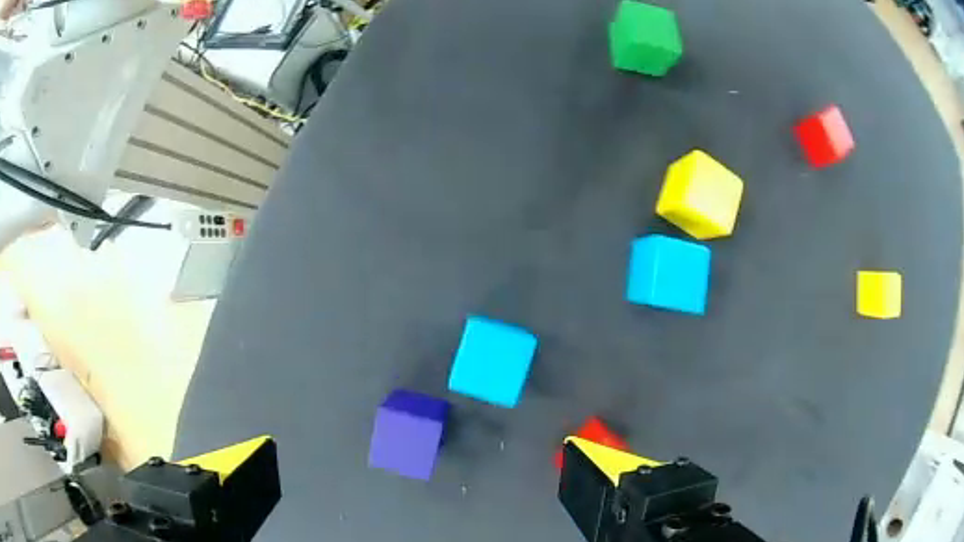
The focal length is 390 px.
16mm wide hole, the blue cube at pixel 489,370 pass or not
Yes or no? Answer: No.
From this vantage point, how far off is the yellow cube at pixel 701,197? Use mm. Reply in plain English. Answer: The estimated depth of the yellow cube at pixel 701,197 from the camera is 138mm.
How far away from the viewer does the blue cube at pixel 489,370 sit? Use mm. Reply in plain English. Answer: From the lens, the blue cube at pixel 489,370 is about 156mm away.
Report the depth value at the purple cube at pixel 411,420. Use mm. Reply in plain English. Answer: In this image, the depth of the purple cube at pixel 411,420 is roughly 162mm.
